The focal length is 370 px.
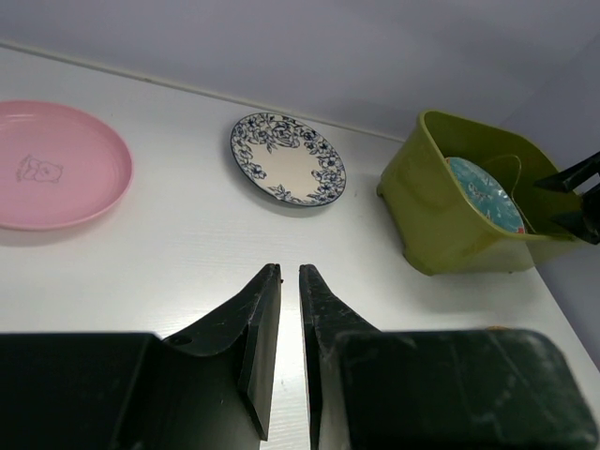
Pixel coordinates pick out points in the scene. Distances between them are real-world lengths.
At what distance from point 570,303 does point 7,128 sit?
103.1 cm

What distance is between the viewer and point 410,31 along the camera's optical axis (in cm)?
67.9

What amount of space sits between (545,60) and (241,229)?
2.538 ft

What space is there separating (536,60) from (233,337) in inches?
38.35

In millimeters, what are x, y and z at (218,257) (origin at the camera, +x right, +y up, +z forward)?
(-111, -36, 484)

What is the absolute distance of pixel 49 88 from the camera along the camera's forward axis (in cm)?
52.1

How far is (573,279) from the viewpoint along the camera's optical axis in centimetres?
77.7

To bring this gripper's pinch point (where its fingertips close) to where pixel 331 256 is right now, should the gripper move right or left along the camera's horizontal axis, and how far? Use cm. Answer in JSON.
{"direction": "right", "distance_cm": 5.0}

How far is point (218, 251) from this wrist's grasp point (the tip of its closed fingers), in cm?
35.6

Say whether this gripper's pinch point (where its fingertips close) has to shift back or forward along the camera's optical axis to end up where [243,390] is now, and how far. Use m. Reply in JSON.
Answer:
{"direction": "back", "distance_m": 0.078}

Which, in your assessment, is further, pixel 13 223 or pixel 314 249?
pixel 314 249

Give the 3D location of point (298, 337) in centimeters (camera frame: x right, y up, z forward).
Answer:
(-0.5, -13.7, 47.0)

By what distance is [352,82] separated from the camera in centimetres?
75.3

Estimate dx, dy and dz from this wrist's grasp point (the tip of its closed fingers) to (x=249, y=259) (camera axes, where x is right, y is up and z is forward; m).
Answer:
(-0.066, -0.023, 0.354)

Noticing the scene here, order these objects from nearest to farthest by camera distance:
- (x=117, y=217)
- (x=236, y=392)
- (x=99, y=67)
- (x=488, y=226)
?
(x=236, y=392) → (x=117, y=217) → (x=488, y=226) → (x=99, y=67)

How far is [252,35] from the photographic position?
62.8 centimetres

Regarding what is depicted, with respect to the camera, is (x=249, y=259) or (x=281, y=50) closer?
(x=249, y=259)

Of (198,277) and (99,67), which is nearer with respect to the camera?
(198,277)

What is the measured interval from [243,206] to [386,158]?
39.4cm

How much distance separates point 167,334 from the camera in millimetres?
402

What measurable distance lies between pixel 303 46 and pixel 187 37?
203 millimetres

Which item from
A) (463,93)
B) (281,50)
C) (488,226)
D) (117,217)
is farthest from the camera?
(463,93)

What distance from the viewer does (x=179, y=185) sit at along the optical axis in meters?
0.523

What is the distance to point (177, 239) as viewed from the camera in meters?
0.473

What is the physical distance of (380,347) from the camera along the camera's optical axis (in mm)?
33

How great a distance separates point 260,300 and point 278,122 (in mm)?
618

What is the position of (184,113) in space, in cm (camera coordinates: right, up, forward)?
(-19.8, 19.5, 61.1)
